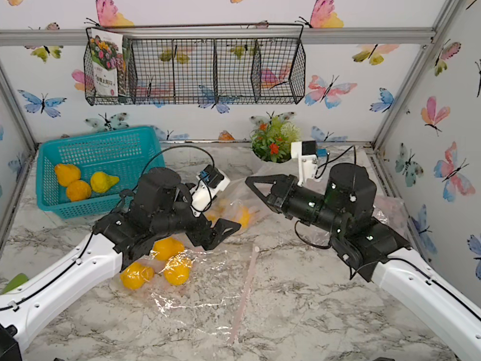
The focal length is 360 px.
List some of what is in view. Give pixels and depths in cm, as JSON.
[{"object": "seed packet in basket", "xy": [106, 56], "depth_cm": 90.7}]
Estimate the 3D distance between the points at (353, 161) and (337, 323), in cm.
54.8
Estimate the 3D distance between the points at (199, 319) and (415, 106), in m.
0.876
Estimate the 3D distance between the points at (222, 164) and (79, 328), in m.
0.631
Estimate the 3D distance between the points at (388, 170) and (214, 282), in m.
0.735
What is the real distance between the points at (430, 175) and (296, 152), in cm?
57.5
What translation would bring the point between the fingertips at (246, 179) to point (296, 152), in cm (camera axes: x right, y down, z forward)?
8.6, -4.9, -4.4
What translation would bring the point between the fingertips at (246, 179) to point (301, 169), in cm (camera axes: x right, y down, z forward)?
9.2, -1.8, -5.7
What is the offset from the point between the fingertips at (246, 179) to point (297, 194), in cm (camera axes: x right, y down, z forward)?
7.8, 2.6, -7.7
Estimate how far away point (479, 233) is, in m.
0.833
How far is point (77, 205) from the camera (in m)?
0.987
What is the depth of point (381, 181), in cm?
115.7
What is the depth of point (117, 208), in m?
0.627
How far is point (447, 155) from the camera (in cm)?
94.4
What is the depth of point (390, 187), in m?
1.177
